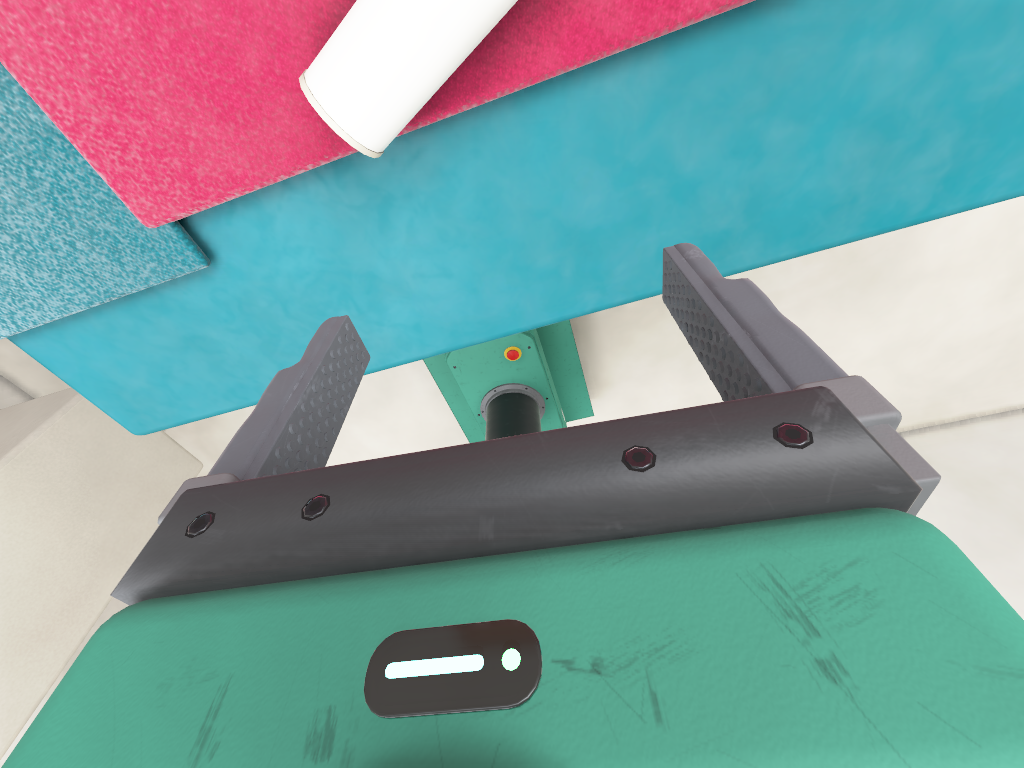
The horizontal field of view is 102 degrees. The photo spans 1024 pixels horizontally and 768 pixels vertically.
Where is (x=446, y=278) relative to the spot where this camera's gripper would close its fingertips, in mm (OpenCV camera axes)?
(-72, -94, 329)

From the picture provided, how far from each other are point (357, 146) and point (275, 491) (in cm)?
32.5

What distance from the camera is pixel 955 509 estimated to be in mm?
1465

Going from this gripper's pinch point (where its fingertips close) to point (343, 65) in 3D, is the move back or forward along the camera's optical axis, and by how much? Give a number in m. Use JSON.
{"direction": "forward", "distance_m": 0.133}

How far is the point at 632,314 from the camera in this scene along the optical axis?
1.343 m

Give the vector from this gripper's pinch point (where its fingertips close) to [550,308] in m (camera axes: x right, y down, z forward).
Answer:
(0.050, -0.064, 0.357)

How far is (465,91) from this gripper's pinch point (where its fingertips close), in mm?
296

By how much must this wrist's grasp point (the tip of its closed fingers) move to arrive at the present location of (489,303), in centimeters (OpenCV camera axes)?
(-2.4, -6.9, 35.1)

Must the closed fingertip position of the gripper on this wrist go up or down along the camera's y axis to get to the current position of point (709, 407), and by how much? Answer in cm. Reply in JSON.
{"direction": "down", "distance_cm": 3.1}

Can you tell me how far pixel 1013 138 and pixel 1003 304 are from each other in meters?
1.456

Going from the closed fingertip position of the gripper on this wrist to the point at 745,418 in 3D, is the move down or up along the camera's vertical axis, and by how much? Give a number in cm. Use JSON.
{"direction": "down", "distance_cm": 3.3}

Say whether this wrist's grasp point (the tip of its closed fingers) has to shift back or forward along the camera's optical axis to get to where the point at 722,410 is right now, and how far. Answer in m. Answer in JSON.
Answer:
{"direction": "back", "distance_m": 0.087}

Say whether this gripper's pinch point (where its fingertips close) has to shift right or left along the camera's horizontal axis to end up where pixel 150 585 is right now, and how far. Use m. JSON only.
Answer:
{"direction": "left", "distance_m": 0.051}

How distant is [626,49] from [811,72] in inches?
6.49

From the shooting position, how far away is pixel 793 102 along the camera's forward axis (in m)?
0.376

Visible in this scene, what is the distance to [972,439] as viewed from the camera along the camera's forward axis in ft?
5.315

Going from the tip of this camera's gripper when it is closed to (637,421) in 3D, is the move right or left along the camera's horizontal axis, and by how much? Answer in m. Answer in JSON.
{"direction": "right", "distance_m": 0.022}

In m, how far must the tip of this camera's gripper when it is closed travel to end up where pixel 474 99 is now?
0.296

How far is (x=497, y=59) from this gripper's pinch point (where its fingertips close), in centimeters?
29.8

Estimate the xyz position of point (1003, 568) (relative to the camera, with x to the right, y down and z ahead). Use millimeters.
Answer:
(1543, 579, 1309)
